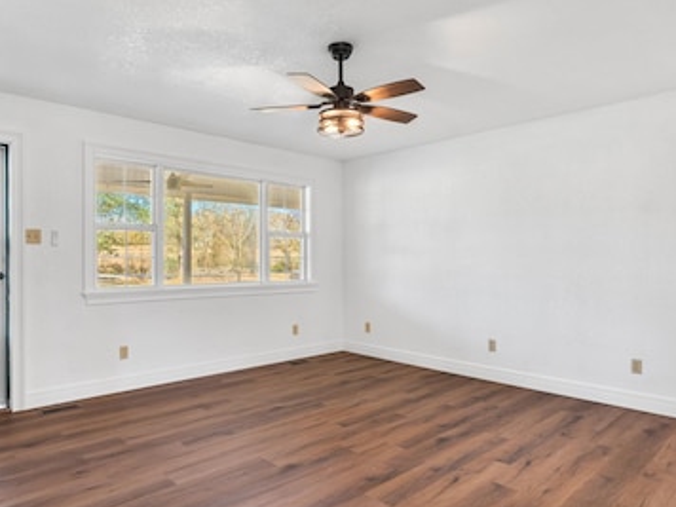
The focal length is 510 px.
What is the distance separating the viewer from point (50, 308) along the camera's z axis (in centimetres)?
422

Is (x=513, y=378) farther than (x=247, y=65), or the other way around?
(x=513, y=378)

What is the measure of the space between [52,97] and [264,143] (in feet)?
6.88

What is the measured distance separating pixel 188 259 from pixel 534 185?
3.44 m

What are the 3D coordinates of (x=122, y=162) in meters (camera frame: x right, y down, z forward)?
(-1.97, -0.84, 4.70)

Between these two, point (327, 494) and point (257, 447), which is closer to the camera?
point (327, 494)

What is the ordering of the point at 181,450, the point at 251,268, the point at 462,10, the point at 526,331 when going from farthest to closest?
the point at 251,268
the point at 526,331
the point at 181,450
the point at 462,10

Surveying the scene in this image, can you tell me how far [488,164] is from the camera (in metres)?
5.00

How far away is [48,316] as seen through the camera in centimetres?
421

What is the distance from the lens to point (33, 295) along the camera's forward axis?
413cm

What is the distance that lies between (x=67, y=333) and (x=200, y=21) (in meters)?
2.91

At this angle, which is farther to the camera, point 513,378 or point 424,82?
point 513,378

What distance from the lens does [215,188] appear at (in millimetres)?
5405

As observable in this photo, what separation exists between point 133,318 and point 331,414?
6.82 feet

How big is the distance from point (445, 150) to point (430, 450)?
128 inches

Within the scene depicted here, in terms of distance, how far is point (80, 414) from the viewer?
393 cm

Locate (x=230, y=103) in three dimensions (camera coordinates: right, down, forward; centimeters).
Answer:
(-87, -123, 415)

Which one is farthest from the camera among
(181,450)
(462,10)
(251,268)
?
(251,268)

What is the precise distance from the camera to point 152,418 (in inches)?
151

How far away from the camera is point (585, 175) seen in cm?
432

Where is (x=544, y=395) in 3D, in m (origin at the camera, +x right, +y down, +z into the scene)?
(1.80, 1.24, 4.41)

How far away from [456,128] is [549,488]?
3.33m

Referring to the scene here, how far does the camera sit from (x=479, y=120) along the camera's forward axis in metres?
4.63
